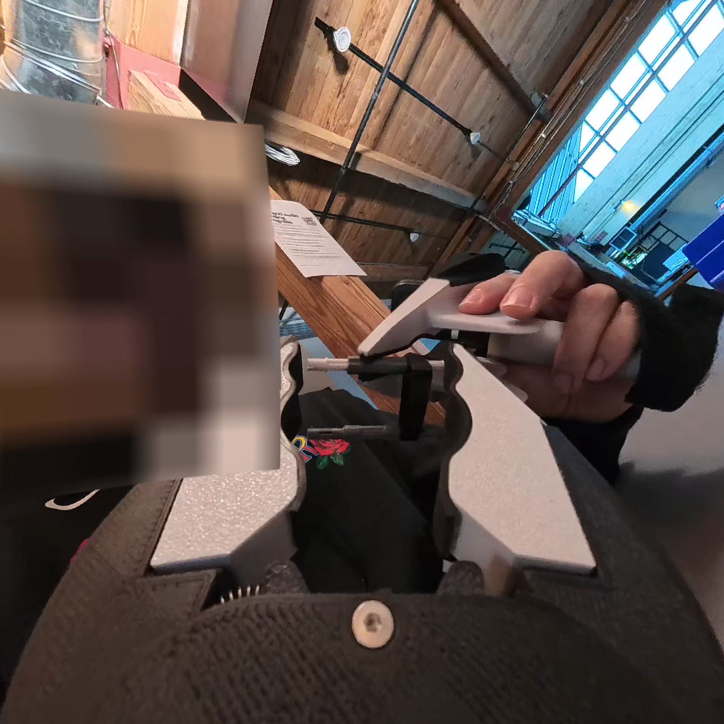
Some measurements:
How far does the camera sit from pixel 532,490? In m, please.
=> 0.071
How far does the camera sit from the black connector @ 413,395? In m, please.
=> 0.142
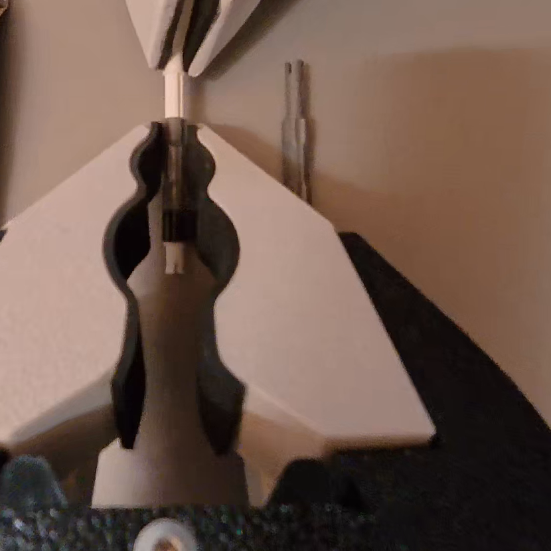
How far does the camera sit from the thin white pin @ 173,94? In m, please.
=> 0.133
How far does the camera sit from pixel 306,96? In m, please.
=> 0.149
